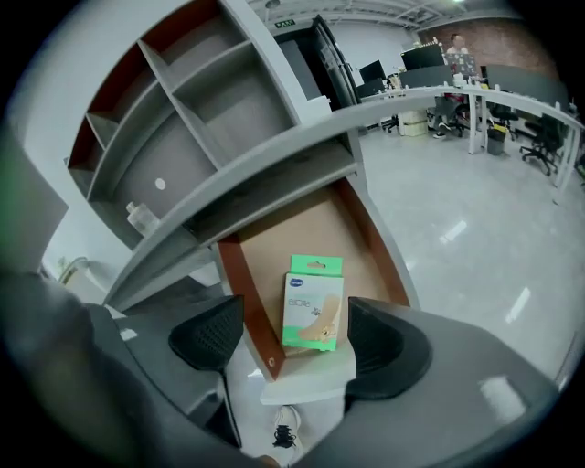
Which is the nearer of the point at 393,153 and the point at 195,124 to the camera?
the point at 195,124

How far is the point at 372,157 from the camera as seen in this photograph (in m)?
1.577

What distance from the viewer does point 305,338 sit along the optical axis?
0.152 m

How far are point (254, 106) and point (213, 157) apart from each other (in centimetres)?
22.6

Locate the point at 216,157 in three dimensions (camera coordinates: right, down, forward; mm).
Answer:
(-222, -213, 340)

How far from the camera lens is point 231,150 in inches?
16.57

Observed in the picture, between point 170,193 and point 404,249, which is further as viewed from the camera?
point 404,249

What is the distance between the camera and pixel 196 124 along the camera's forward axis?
11.21 inches

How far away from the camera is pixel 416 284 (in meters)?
0.554

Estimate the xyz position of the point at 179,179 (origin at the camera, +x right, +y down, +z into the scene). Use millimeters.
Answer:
(-446, -204, 432)

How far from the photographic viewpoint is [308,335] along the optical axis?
0.502 ft

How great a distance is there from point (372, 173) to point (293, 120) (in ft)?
4.527

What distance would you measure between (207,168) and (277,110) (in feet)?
1.051

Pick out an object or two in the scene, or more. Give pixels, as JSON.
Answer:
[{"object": "open drawer", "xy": [239, 278]}, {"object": "small box", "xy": [313, 313]}]

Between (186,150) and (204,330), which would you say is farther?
(186,150)

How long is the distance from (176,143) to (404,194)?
1.475 metres

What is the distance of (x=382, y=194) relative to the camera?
1069 millimetres

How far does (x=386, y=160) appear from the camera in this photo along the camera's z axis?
1.396 m
